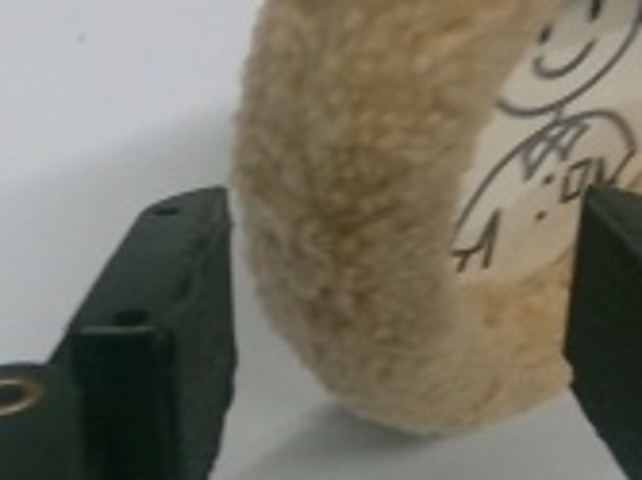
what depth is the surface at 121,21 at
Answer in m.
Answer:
0.233 m
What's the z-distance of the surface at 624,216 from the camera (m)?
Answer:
0.101 m
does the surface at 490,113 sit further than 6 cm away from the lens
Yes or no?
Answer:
Yes
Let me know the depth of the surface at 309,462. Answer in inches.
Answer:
6.5 in
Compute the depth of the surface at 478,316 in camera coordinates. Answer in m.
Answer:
0.154 m
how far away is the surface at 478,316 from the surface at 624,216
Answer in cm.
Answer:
5.6 cm
